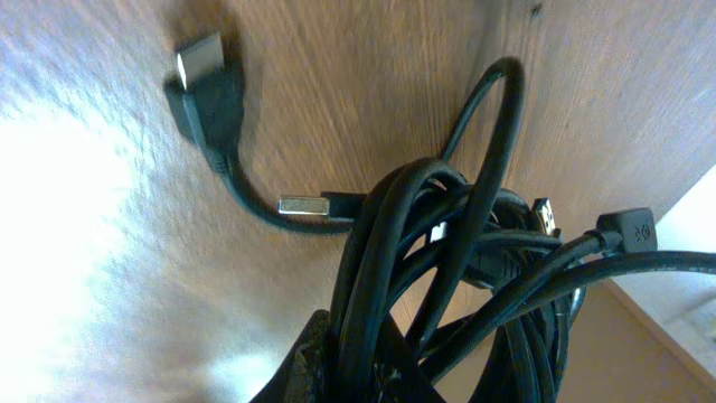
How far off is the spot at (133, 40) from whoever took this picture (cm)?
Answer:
Approximately 9.7 cm.
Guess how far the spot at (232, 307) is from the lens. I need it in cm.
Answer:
Approximately 22.0 cm.
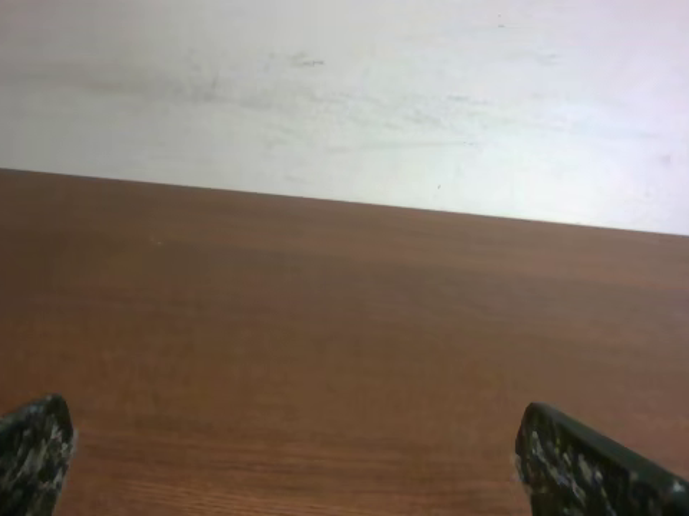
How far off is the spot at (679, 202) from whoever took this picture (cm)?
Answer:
Approximately 63.4 cm.
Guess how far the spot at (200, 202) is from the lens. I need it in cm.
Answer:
Approximately 56.8 cm.
